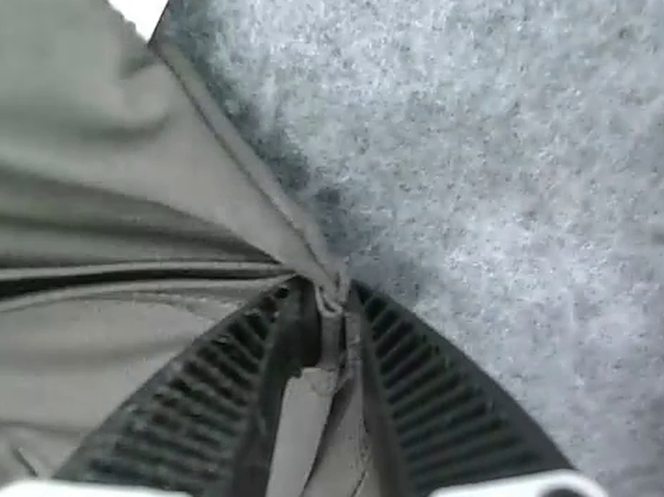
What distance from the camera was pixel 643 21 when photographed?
0.402 ft

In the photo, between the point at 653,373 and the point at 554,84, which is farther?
the point at 653,373

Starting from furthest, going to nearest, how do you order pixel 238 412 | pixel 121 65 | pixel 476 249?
pixel 476 249 → pixel 121 65 → pixel 238 412

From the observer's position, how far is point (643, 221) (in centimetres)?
14.1

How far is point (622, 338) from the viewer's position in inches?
6.12

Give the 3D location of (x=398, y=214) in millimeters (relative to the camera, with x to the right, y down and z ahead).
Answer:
(15, -8, 146)

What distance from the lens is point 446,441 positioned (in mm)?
90

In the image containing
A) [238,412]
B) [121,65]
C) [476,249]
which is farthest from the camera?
[476,249]

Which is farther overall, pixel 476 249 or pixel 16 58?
pixel 476 249

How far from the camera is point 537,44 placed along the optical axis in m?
0.13

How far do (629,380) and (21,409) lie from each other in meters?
0.15

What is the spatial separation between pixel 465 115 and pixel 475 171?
0.043ft

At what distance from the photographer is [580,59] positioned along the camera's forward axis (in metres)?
0.13

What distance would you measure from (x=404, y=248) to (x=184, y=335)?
0.06m

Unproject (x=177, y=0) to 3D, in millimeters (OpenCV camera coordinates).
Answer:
(-32, -51, 130)

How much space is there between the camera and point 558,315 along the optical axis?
15.4 cm

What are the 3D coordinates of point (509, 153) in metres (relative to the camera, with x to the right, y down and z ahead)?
(0.039, -0.021, 0.137)

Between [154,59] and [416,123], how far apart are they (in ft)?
0.18

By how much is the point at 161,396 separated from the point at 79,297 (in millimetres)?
62

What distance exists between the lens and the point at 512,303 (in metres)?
0.15

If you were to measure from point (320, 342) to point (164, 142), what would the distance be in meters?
0.05

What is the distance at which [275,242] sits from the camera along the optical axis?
0.14 m
